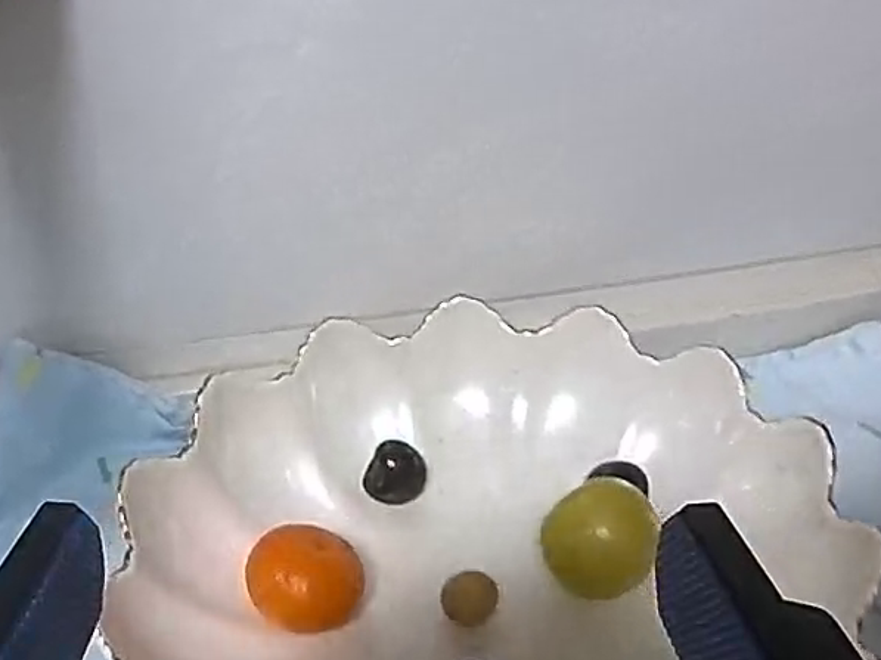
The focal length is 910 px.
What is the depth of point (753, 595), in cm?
9.1
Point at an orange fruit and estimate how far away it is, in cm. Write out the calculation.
Position in the image: (303, 576)
Endpoints: (245, 578), (363, 578)
Apparent span = 363 - 245 = 118 px
True span ≈ 4.5 cm
Depth = focal length × true span / apparent span = 910 × 4.5 / 118 = 34.7 cm
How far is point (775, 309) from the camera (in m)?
0.455
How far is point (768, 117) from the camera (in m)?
0.411
